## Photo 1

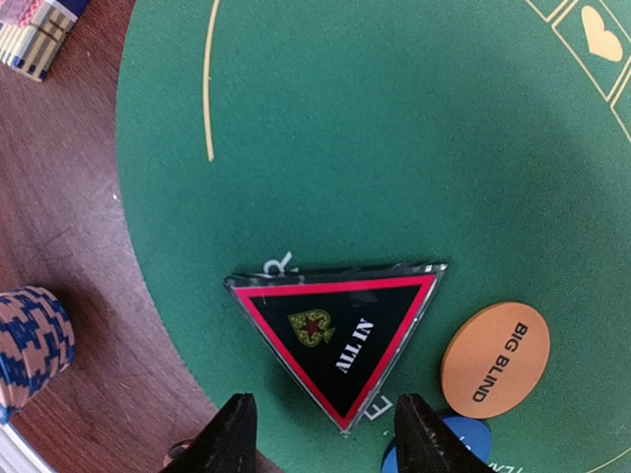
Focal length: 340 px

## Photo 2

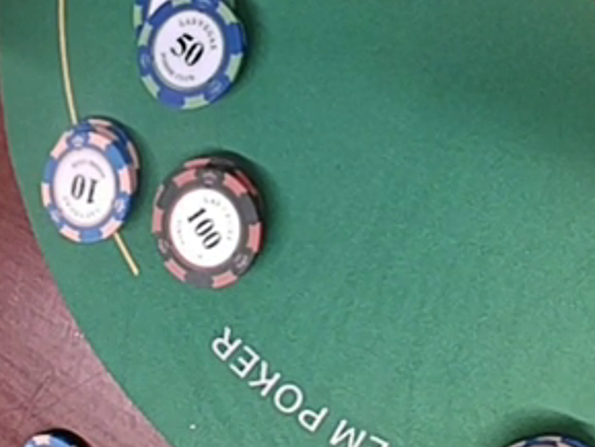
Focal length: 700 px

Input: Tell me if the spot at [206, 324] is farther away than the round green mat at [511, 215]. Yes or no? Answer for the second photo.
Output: yes
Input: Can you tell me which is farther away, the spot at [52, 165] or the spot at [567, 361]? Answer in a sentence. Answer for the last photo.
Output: Given the spot at [52, 165] and the spot at [567, 361], the farther one from the lens is the spot at [52, 165].
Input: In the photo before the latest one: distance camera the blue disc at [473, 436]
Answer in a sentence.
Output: The depth of the blue disc at [473, 436] is 11.1 cm.
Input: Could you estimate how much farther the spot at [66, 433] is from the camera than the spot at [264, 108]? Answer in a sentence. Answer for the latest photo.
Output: From the viewpoint, the spot at [66, 433] is farther than the spot at [264, 108] by approximately 3.9 cm.
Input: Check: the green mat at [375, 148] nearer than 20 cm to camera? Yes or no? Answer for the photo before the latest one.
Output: yes
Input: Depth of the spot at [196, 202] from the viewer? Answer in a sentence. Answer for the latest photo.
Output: The camera sees the spot at [196, 202] at a depth of 23.1 cm.
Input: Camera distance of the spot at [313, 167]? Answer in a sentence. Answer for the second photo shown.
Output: Measured from the camera, the spot at [313, 167] is 22.8 cm away.
